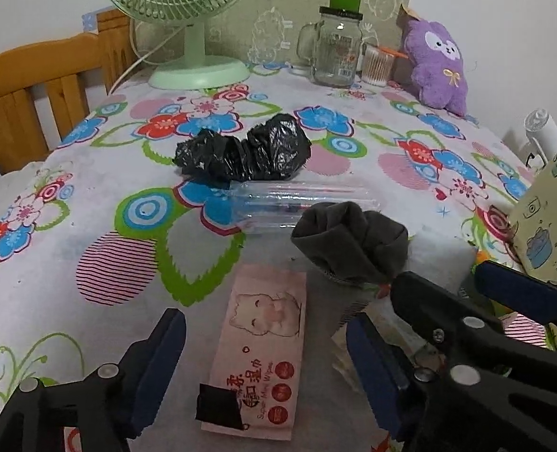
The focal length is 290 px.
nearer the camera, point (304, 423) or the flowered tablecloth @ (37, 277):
Point (304, 423).
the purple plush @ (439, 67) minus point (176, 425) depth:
33.5 cm.
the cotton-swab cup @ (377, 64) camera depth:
48.4 cm.
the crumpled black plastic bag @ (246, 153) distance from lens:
21.9 cm.
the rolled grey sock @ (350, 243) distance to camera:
13.1 cm.
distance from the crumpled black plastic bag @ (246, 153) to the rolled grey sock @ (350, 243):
12.2 cm.
